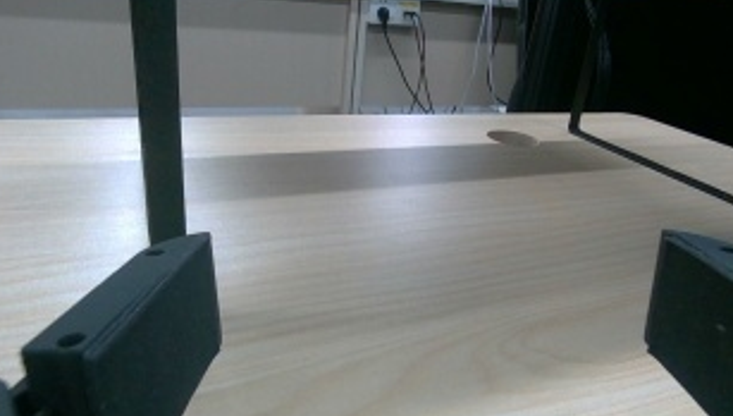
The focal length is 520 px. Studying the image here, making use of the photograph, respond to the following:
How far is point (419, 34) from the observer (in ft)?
5.277

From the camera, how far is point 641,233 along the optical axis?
1.179 feet

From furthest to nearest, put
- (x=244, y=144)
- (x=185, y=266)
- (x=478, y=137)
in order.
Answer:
(x=478, y=137) > (x=244, y=144) > (x=185, y=266)

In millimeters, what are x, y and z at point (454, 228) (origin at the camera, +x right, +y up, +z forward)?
(57, -13, 332)

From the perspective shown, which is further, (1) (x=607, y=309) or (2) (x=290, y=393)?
(1) (x=607, y=309)

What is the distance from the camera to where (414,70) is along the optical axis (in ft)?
5.437

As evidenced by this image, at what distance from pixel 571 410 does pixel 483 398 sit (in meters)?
0.035

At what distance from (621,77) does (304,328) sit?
1.290 m

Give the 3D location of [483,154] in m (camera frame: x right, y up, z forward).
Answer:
(0.111, 0.051, 0.488)

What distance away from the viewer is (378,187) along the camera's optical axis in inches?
15.09

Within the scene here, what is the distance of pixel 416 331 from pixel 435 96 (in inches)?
61.99

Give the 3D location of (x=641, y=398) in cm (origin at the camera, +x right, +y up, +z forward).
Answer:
(11.4, -7.8, 20.6)

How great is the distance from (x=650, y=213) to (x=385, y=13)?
1.288m

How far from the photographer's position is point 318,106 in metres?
1.615

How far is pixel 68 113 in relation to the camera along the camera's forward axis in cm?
138.9

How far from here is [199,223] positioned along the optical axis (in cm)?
30.4

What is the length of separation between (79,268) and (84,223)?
0.048 m

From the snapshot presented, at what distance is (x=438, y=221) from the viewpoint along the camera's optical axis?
0.339 metres

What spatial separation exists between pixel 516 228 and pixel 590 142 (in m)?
0.289

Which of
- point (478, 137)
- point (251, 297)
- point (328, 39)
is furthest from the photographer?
point (328, 39)

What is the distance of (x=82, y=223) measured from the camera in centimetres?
28.9

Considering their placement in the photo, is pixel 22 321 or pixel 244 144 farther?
pixel 244 144
